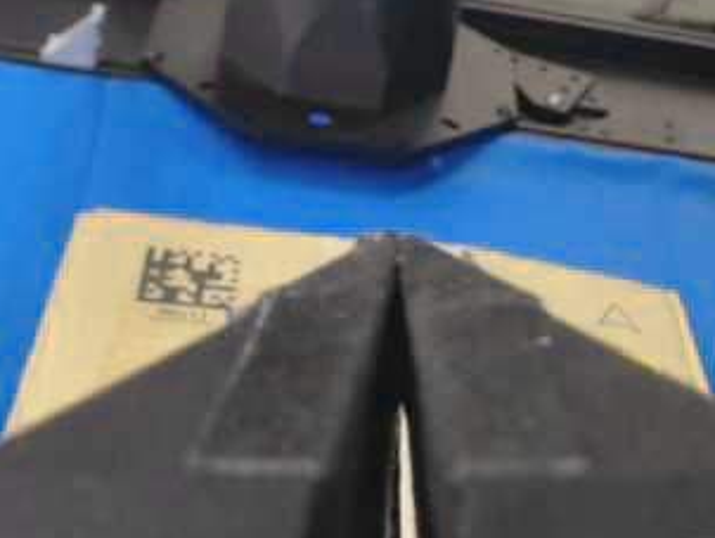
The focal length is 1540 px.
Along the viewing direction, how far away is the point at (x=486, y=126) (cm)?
Depth: 81.6 cm.
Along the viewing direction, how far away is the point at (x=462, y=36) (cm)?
Depth: 90.8 cm.
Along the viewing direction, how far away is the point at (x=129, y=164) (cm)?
Depth: 75.9 cm.
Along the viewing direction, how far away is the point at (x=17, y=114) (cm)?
Depth: 78.3 cm.
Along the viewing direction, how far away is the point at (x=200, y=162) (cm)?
Depth: 77.1 cm.
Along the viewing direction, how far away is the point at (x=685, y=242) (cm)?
Depth: 77.4 cm.
